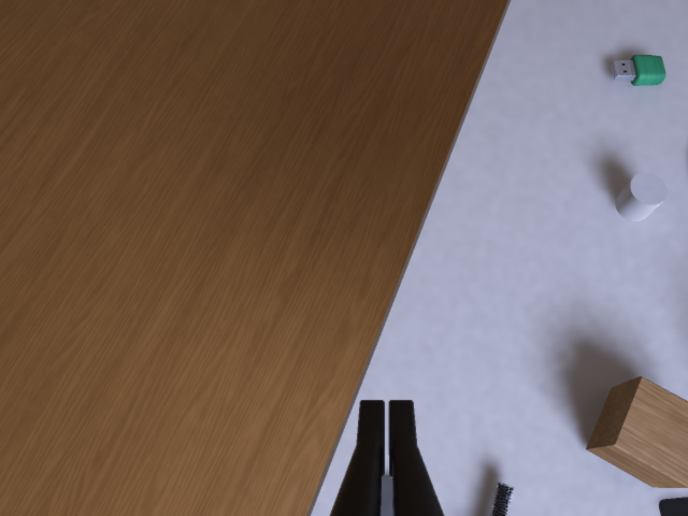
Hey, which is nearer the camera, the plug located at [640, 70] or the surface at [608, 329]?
The surface at [608, 329].
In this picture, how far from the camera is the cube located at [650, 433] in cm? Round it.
23 centimeters.
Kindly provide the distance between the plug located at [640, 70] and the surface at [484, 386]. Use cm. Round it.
22 centimeters.
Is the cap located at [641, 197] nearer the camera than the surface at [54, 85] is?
Yes.
